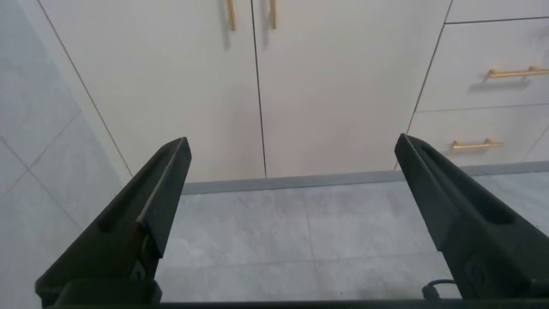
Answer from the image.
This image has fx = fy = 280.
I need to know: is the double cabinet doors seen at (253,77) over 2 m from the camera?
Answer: no
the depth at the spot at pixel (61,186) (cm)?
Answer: ~59.6 cm
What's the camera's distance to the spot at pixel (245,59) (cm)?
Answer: ~62.6 cm
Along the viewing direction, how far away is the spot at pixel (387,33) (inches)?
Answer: ~23.7 in
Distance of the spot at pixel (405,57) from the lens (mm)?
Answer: ~644 mm
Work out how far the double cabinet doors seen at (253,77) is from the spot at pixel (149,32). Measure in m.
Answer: ~0.237 m
